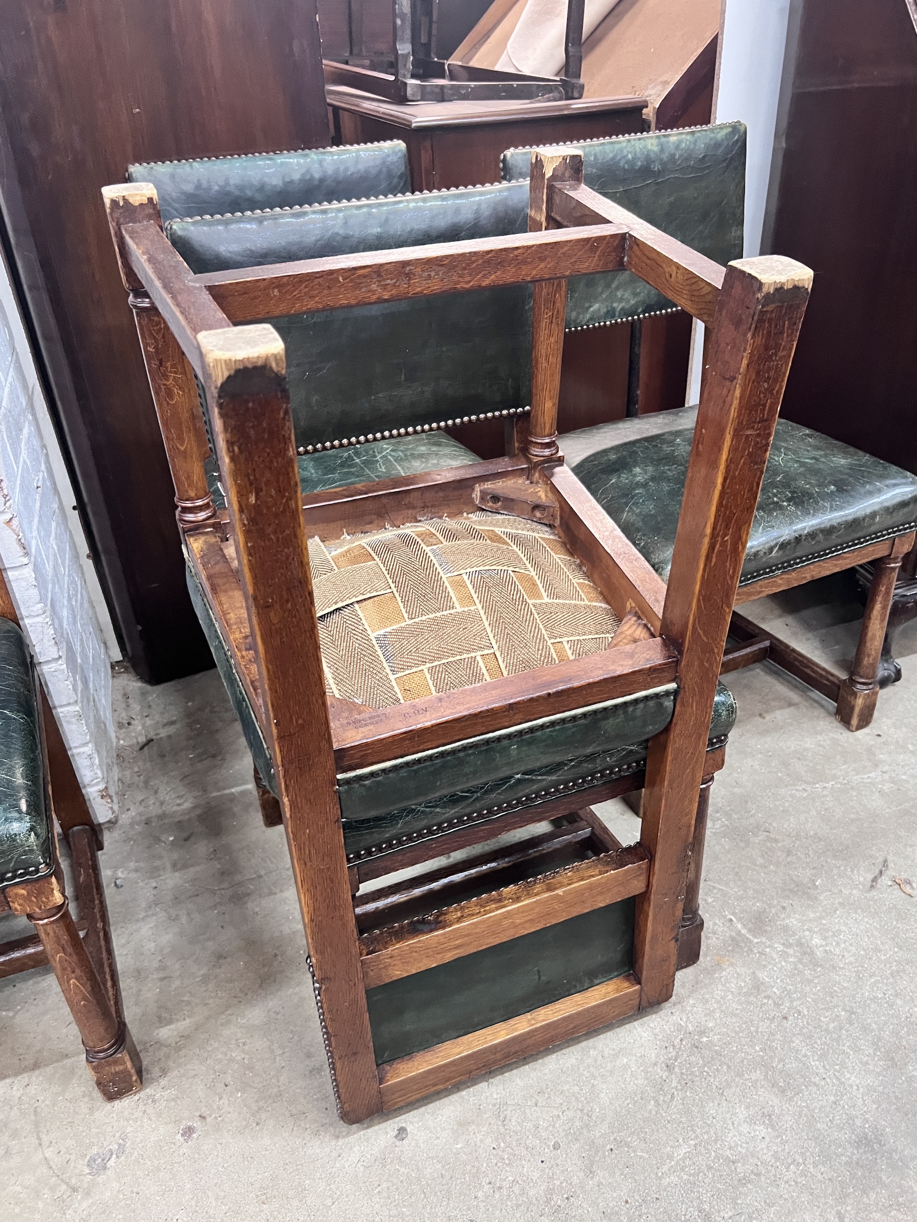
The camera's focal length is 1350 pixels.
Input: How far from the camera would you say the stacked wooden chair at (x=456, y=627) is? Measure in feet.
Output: Around 4.5 ft.
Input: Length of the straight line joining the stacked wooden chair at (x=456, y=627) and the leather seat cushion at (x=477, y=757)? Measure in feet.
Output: Around 0.5 ft.
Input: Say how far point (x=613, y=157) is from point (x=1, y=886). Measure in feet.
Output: Around 4.0 ft.
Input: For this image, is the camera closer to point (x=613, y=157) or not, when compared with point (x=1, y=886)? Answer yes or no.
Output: No.
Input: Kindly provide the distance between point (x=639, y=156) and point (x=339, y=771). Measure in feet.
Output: Around 3.5 ft.
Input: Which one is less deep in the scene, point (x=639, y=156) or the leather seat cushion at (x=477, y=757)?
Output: The leather seat cushion at (x=477, y=757).
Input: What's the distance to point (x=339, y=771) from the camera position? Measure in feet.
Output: Around 4.0 ft.
